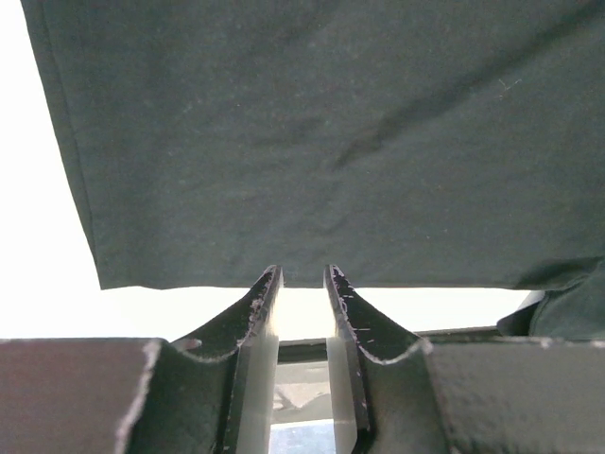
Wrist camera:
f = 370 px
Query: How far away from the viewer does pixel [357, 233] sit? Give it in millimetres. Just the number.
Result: 292
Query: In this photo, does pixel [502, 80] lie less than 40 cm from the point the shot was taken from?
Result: yep
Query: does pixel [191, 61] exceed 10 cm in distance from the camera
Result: yep
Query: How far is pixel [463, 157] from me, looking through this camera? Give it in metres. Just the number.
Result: 0.265
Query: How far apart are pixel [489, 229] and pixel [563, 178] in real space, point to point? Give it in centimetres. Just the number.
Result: 7.0
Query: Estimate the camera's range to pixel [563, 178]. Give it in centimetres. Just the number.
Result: 28.7
